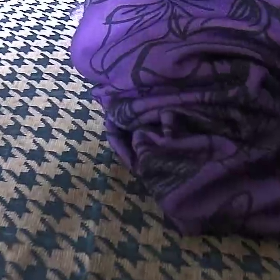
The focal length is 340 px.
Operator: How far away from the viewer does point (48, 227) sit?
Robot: 232 millimetres.
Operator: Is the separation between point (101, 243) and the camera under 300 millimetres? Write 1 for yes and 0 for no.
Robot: 1
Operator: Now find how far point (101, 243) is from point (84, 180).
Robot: 58 millimetres.
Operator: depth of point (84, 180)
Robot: 264 millimetres.
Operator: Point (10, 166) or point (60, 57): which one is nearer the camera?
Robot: Point (10, 166).
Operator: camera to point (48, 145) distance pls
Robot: 287 millimetres.
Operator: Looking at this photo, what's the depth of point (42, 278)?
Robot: 204 millimetres.
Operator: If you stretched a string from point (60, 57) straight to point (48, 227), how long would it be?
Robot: 224 millimetres.
